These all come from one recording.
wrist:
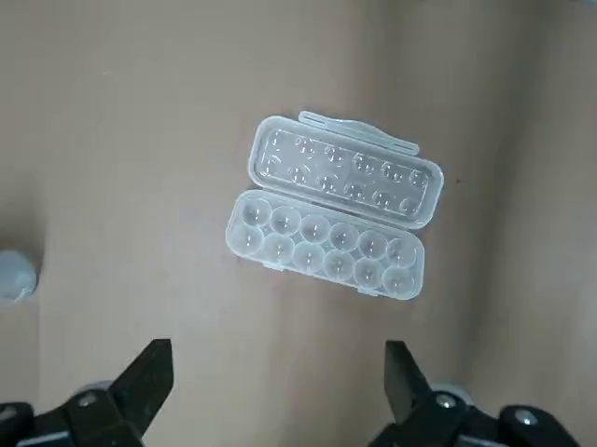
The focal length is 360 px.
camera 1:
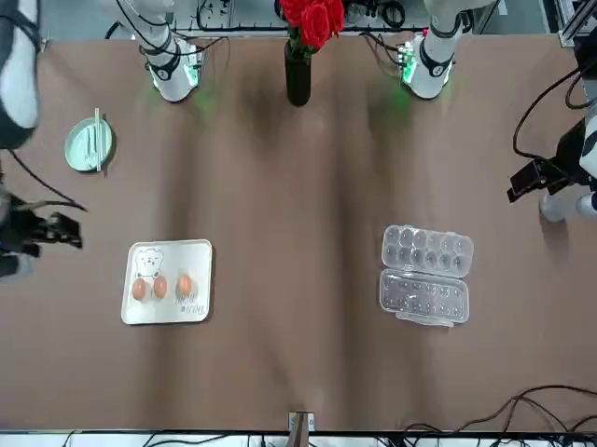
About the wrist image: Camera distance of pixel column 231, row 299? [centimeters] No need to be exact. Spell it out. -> Sixty centimetres.
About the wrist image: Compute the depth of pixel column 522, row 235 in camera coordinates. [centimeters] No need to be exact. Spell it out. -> Sixty centimetres.
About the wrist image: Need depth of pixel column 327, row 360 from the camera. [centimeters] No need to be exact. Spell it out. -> Sixty-two centimetres.
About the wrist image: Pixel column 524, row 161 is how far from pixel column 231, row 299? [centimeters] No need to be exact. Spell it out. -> Fifty-three centimetres.
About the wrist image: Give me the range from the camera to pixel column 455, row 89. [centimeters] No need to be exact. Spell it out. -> Fifty-seven centimetres.
